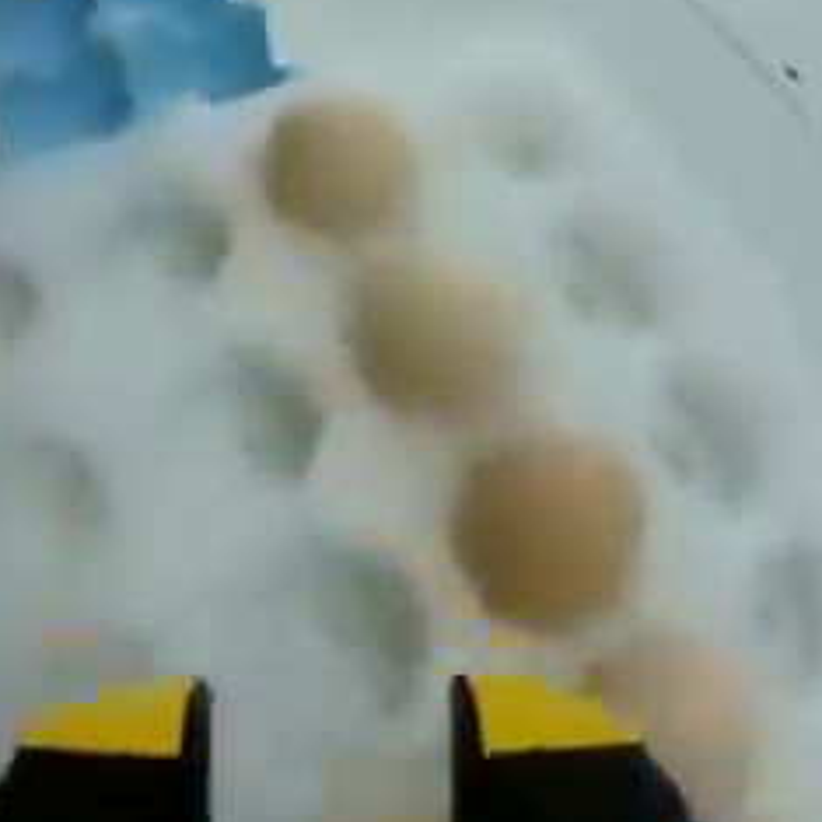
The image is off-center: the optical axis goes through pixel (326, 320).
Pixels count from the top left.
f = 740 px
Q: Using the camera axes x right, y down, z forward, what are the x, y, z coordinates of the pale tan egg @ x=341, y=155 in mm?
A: [2, -44, 176]
